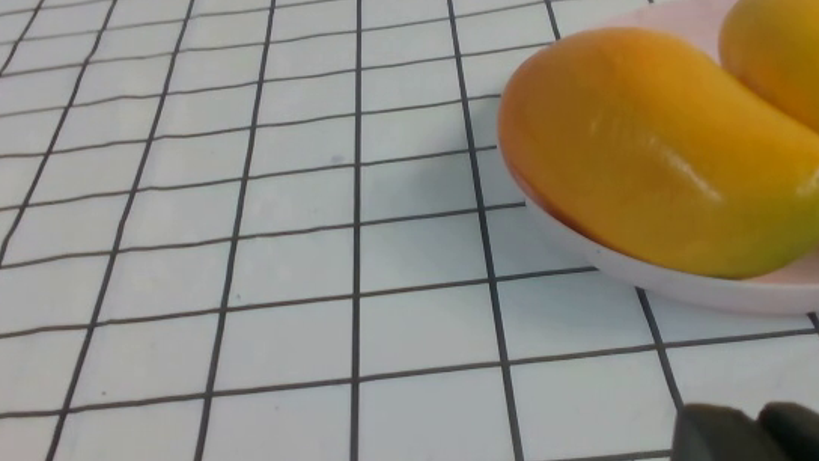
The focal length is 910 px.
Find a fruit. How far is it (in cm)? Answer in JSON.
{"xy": [628, 133], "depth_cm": 28.3}
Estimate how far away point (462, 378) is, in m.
0.295
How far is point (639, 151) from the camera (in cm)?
28.0
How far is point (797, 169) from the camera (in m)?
0.263
